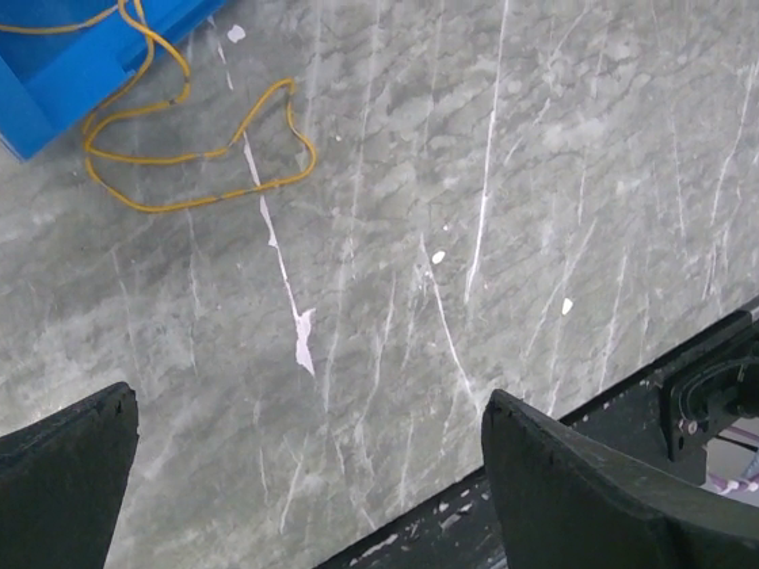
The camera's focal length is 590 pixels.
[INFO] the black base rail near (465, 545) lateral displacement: Right 8.7 cm.
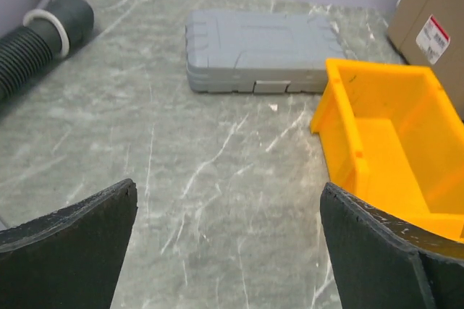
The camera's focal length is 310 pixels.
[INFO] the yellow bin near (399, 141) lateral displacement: Right 19.3 cm.
